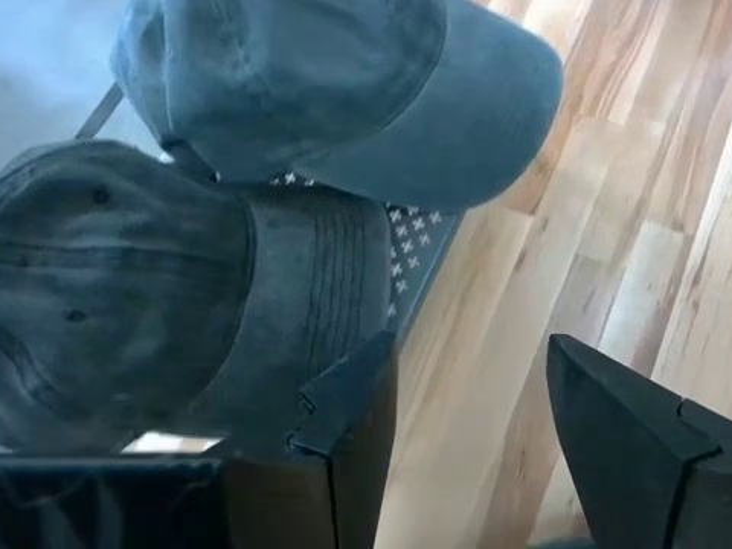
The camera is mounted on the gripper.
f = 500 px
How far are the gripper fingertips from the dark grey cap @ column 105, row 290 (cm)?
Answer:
The dark grey cap @ column 105, row 290 is 20.4 cm away.
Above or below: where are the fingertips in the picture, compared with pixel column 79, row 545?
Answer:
In the picture, the fingertips are above pixel column 79, row 545.
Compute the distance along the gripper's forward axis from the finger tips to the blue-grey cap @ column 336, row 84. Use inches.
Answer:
Looks like 7.2 in.
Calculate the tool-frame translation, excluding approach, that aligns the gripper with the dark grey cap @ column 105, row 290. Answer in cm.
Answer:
To line the gripper up with the dark grey cap @ column 105, row 290 in its own frame, it should move 16.4 cm to the left and 2.9 cm down.
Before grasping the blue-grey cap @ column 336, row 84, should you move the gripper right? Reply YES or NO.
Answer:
NO.
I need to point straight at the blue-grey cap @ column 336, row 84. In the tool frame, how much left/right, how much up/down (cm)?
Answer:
It's 6.0 cm to the left and 6.3 cm up.
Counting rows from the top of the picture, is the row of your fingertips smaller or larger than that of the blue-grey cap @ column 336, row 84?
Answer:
The row number is larger for the fingertips.
